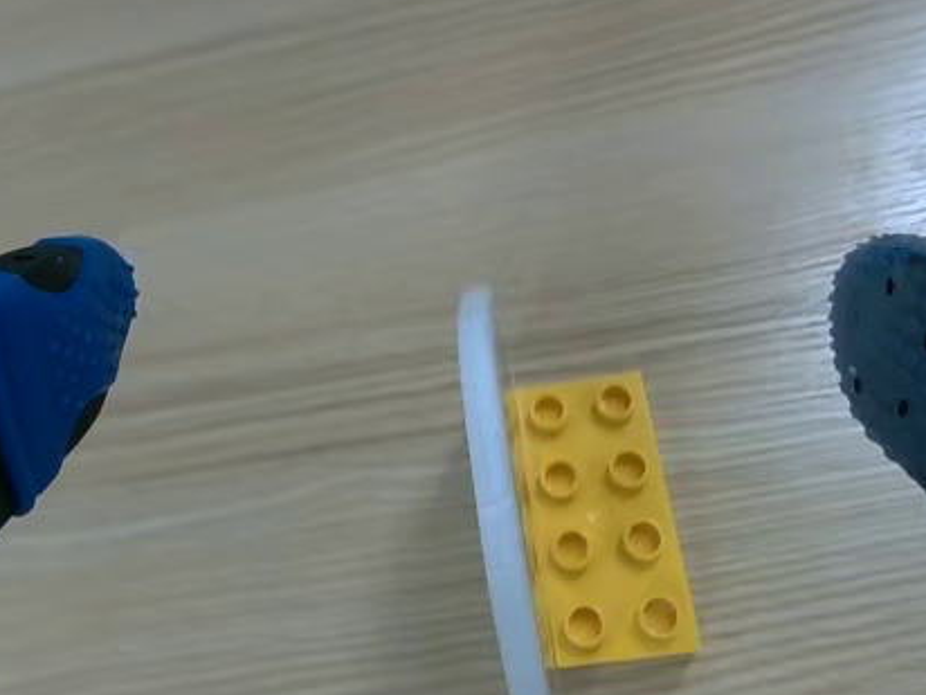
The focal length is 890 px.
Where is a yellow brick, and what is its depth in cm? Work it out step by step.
Pixel: (601, 518)
Opposite edges: (577, 377), (623, 662)
Size in the image = √((623 − 577)² + (662 − 377)²) = 289 px
Physical size ≈ 6.4 cm
Depth = focal length × physical size ÷ size in the image = 890 × 6.4 ÷ 289 = 19.7 cm
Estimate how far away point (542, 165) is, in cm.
28.1
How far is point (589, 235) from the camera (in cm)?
26.5
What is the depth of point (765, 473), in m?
0.222
